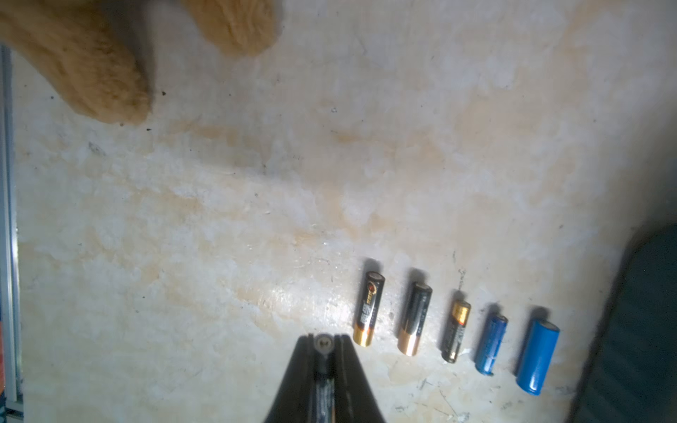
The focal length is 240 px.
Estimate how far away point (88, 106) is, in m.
0.141
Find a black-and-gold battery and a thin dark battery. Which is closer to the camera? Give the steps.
Black-and-gold battery: pixel (367, 309), depth ≈ 16.5 cm
Thin dark battery: pixel (324, 388), depth ≈ 8.1 cm
Compare the depths: 8.1 < 16.5
Closer: thin dark battery
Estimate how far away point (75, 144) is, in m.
0.174
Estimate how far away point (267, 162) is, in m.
0.166
